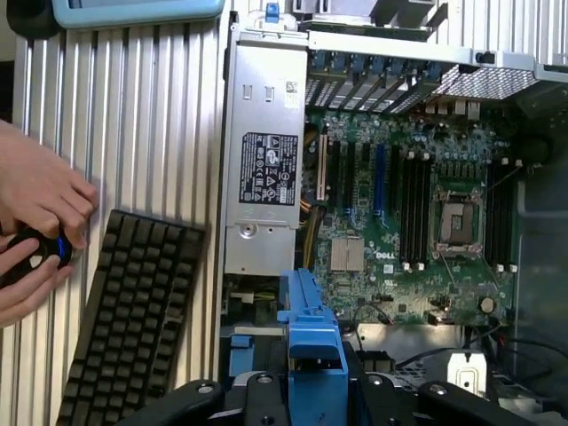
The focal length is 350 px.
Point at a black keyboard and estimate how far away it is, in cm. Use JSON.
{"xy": [148, 257], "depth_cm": 44.0}
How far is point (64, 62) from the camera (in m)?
0.476
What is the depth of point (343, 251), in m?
0.466
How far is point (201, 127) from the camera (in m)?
0.479
